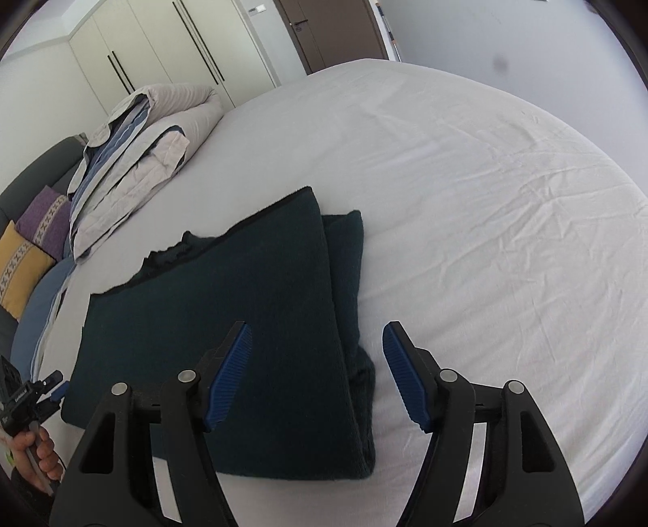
more distant of point (x=405, y=255) / point (x=301, y=414): point (x=405, y=255)
point (x=107, y=204) distance from viewpoint: 60cm
further back: point (x=235, y=136) or point (x=463, y=265): point (x=235, y=136)
point (x=526, y=189) depth from viewpoint: 17cm
point (x=307, y=394) range from camera: 14cm
straight-line distance point (x=463, y=265) to point (x=526, y=189): 12cm
